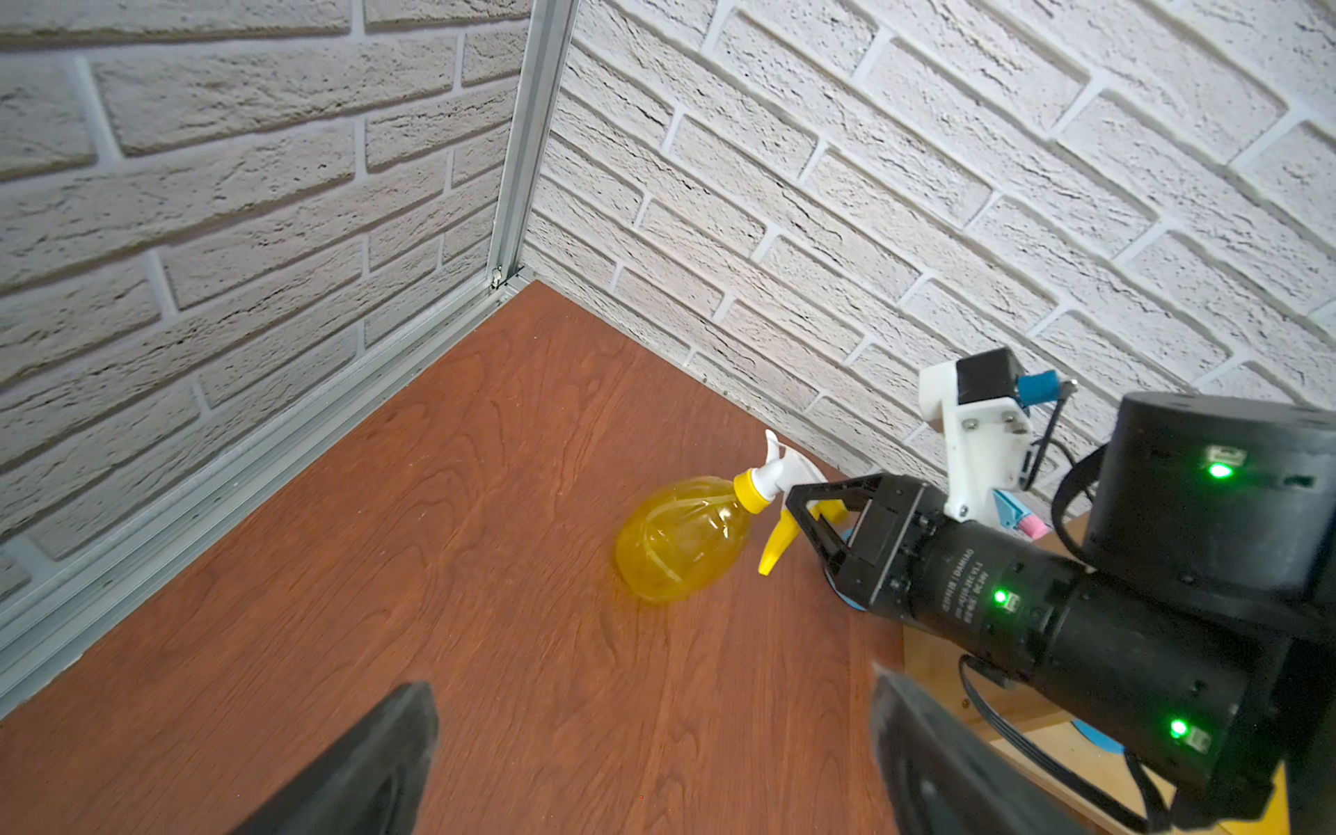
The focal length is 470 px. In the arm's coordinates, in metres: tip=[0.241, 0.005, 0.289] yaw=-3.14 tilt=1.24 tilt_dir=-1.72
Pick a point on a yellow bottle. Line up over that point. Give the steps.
Yellow bottle: at (679, 538)
Going straight down, the gripper lands at: (470, 825)
Error right in the picture ≈ 0.108 m
Error up in the picture ≈ 0.167 m
Picture right, in the arm's axes = (cos(yaw), sin(yaw)) = (cos(-3.14), sin(-3.14)) = (-1.000, -0.002)
Picture up, in the arm's axes = (-sin(yaw), cos(yaw)) = (0.002, -1.000)
Move = error right × picture right + error up × picture up = 0.108 × (-1.000, -0.002) + 0.167 × (0.002, -1.000) = (-0.108, -0.167) m
Target = tip + move = (0.241, 0.005) + (-0.108, -0.167) = (0.133, -0.162) m
Length of the move = √((-0.108)² + (-0.167)²) = 0.199 m
Lined up before the move (within 0.02 m)? 0.199 ≥ 0.02, so no
